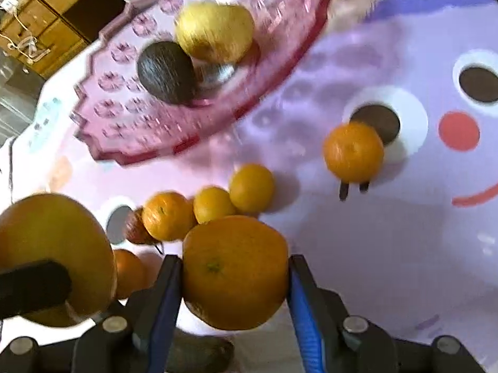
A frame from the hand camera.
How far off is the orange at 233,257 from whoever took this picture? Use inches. About 4 in.
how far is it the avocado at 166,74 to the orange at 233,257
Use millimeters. About 224 mm.
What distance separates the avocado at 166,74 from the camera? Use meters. About 0.28 m.
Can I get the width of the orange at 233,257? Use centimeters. About 4 cm.
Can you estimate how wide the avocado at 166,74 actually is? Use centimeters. About 5 cm.
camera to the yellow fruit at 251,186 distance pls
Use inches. About 9 in.
